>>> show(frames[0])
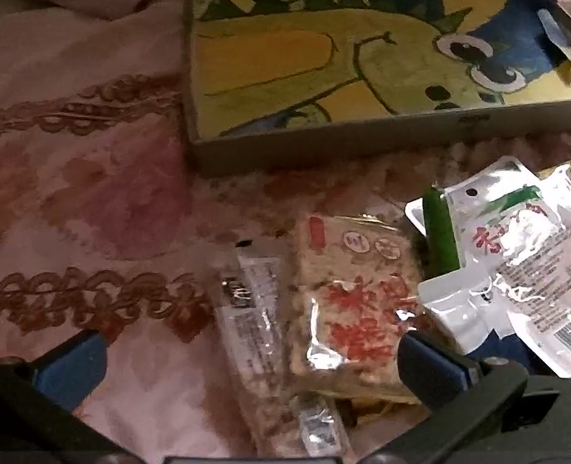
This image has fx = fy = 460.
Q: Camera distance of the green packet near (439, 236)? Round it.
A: 22 cm.
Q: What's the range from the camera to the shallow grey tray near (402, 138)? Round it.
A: 29 cm.
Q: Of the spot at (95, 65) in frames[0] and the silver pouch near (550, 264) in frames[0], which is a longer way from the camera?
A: The spot at (95, 65) in frames[0].
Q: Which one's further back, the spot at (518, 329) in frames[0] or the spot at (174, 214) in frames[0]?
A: The spot at (174, 214) in frames[0].
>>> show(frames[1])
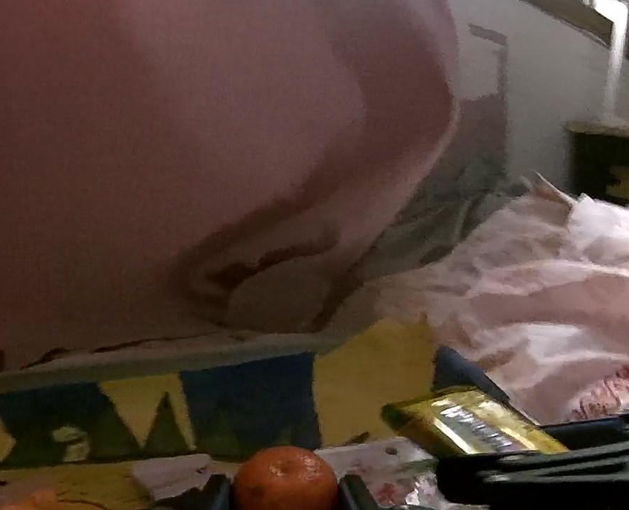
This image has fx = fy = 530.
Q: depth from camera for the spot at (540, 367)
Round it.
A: 35 cm.
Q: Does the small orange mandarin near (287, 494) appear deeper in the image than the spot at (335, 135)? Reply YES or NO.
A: NO.
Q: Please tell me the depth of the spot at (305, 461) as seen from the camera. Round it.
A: 14 cm.
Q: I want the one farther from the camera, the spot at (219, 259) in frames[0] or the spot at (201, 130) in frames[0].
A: The spot at (201, 130) in frames[0].
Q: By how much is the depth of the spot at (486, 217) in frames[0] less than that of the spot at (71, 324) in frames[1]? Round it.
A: 24 cm.
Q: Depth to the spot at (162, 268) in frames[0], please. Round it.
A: 26 cm.
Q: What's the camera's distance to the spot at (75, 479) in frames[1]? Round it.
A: 24 cm.
